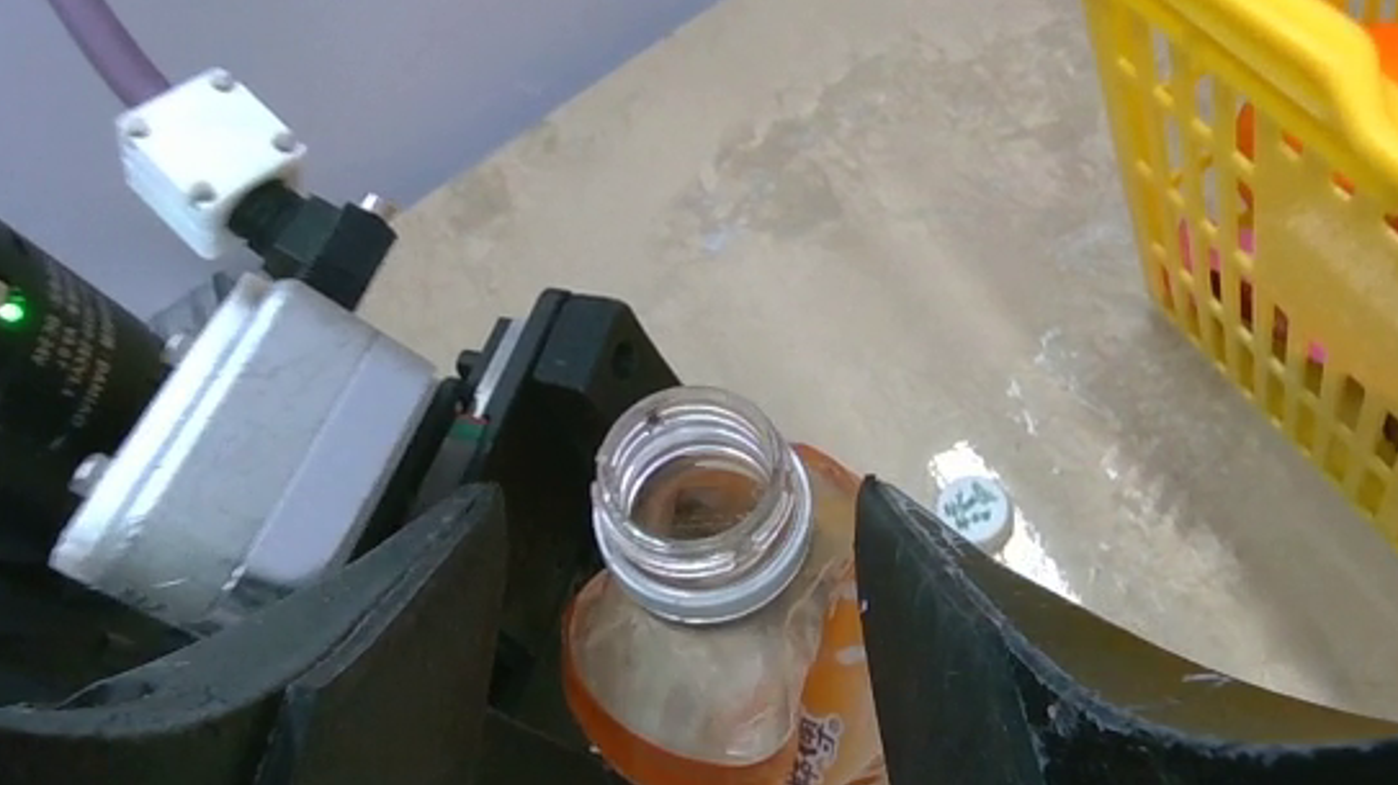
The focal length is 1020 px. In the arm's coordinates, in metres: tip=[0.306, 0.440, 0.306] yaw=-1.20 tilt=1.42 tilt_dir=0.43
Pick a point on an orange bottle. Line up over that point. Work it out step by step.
Orange bottle: at (711, 652)
Going straight down, the gripper lands at: (675, 500)
Gap right in the picture ≈ 0.000 m
Gap up in the picture ≈ -0.018 m
Picture right, in the arm's axes = (cos(yaw), sin(yaw)) = (cos(-1.20), sin(-1.20)) = (0.362, -0.932)
Picture up, in the arm's axes = (-sin(yaw), cos(yaw)) = (0.932, 0.362)
Move = gap right × picture right + gap up × picture up = 0.000 × (0.362, -0.932) + (-0.018) × (0.932, 0.362) = (-0.017, -0.007) m
Target = tip + move = (0.306, 0.440) + (-0.017, -0.007) = (0.289, 0.433) m
Length of the move = √((-0.017)² + (-0.007)²) = 0.018 m
Already lined up (within 0.02 m)? 0.018 < 0.02, so yes
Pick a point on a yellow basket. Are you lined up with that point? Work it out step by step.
Yellow basket: at (1319, 209)
Going straight down, the gripper lands at: (675, 500)
Gap right in the picture ≈ 0.126 m
Gap up in the picture ≈ 0.098 m
Picture right, in the arm's axes = (cos(yaw), sin(yaw)) = (cos(-1.20), sin(-1.20)) = (0.362, -0.932)
Picture up, in the arm's axes = (-sin(yaw), cos(yaw)) = (0.932, 0.362)
Move = gap right × picture right + gap up × picture up = 0.126 × (0.362, -0.932) + 0.098 × (0.932, 0.362) = (0.137, -0.082) m
Target = tip + move = (0.306, 0.440) + (0.137, -0.082) = (0.443, 0.358) m
Length of the move = √(0.137² + (-0.082)²) = 0.160 m
Lined up (within 0.02 m)? 0.160 ≥ 0.02, so no
